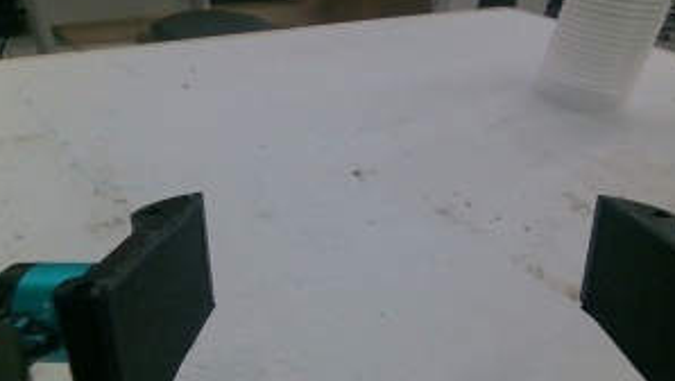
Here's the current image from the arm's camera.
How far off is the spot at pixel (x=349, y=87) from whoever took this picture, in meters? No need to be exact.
About 0.37 m from the camera.
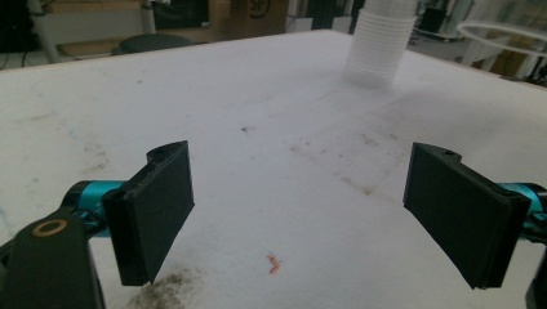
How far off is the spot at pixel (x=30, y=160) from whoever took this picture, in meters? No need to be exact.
About 0.19 m from the camera.
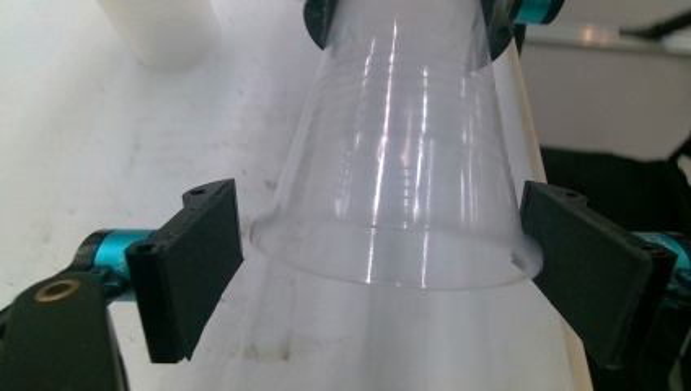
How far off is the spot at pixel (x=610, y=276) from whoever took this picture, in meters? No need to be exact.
About 0.07 m from the camera.
